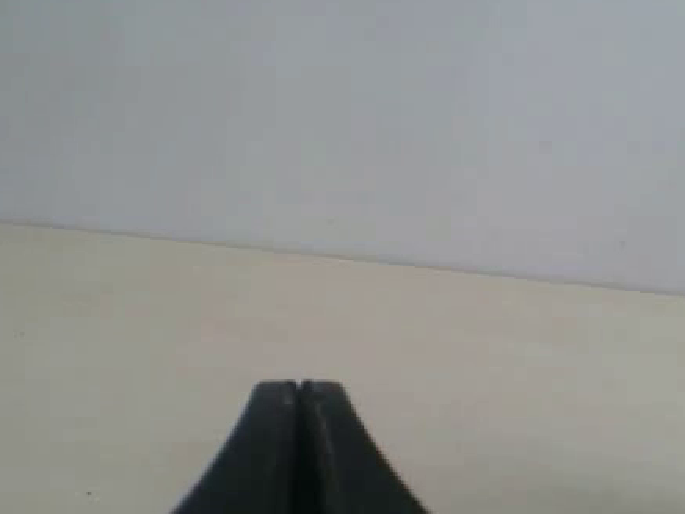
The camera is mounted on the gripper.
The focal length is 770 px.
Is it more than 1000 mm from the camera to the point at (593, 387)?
No
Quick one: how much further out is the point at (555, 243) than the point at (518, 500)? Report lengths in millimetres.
~240 mm
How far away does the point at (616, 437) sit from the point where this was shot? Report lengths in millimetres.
~501 mm
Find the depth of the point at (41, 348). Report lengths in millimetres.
~528 mm
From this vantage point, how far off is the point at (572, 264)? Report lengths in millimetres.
~689 mm
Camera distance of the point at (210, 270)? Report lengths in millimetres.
~658 mm
